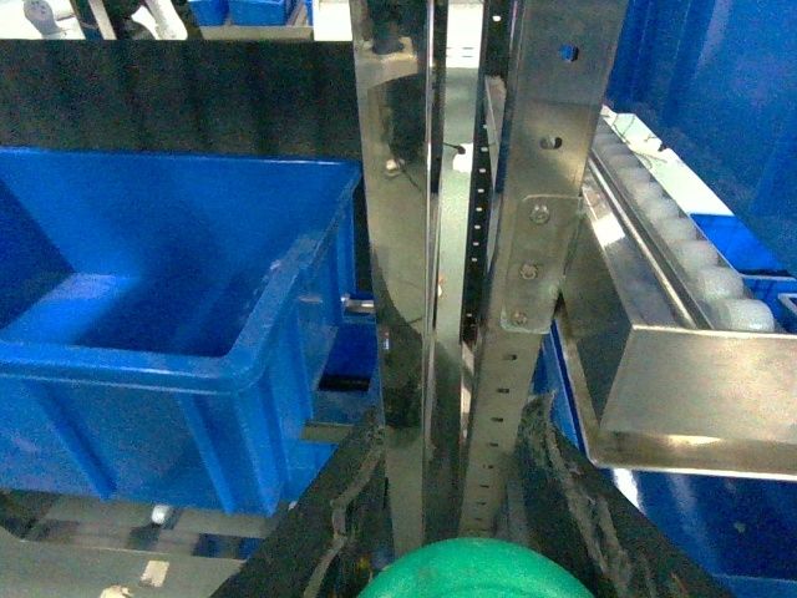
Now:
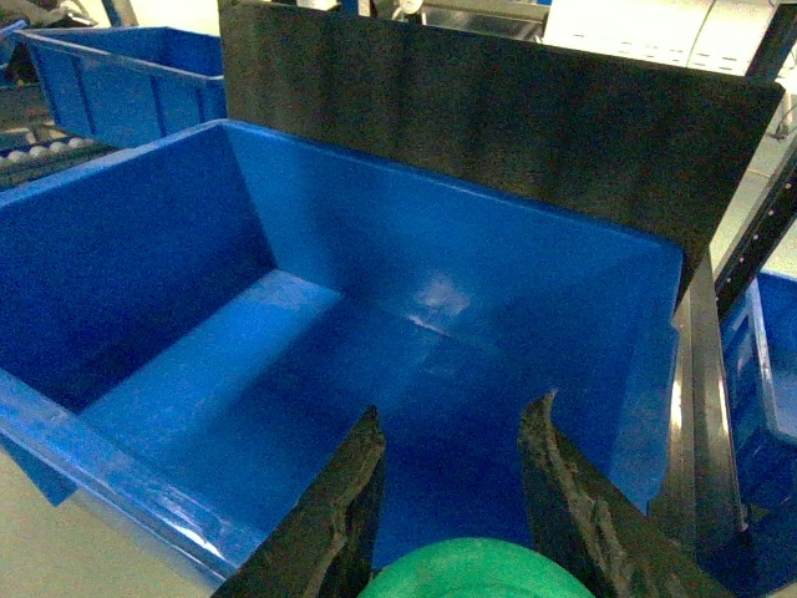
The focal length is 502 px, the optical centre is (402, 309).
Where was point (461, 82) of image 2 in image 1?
[168, 75]
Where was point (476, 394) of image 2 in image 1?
hidden
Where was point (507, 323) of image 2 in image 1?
[272, 254]
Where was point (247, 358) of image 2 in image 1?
[57, 340]
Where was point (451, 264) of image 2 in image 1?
[213, 219]
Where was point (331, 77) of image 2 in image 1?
[65, 91]
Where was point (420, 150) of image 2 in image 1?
[158, 134]
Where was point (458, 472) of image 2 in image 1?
hidden
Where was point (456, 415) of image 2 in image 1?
hidden
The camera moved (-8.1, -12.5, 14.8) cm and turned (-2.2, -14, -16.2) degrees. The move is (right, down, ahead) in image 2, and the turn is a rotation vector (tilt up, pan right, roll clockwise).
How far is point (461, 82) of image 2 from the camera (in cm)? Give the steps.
Same point in image 1: (168, 75)
Lens distortion: small
Corrected for the turn = (168, 75) rotated by (2.2, 14, 16.2) degrees = (372, 30)
Parallax in x = 372 - 461 = -89 px
Pixels from centre = 372 - 402 = -30 px
Depth = (focal length × move right - pixels from centre × move ahead) / parallax = (502 × (-8.1) - (-30) × 14.8) / (-89) = (-4066.2 - (-444)) / (-89) = -3622.2 / (-89) = 40.7 cm
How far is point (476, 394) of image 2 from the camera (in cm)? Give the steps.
Same point in image 1: hidden, so can't triangulate
Estimated depth ≈ 46.6 cm
